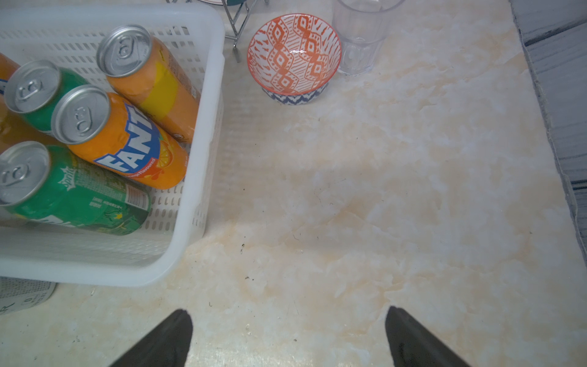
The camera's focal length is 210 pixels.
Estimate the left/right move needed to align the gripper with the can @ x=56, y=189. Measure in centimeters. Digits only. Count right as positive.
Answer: -19.1
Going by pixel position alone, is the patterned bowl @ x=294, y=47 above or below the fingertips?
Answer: above
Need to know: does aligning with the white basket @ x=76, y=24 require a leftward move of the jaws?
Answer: yes
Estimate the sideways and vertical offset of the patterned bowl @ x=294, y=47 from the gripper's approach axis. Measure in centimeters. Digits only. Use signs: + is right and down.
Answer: 0.4, -12.9
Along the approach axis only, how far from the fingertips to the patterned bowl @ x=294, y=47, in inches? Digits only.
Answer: 11.1
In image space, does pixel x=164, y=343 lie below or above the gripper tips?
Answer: below
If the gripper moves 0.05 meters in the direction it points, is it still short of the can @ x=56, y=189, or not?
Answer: yes
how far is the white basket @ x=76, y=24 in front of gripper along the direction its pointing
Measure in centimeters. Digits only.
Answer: 23.5
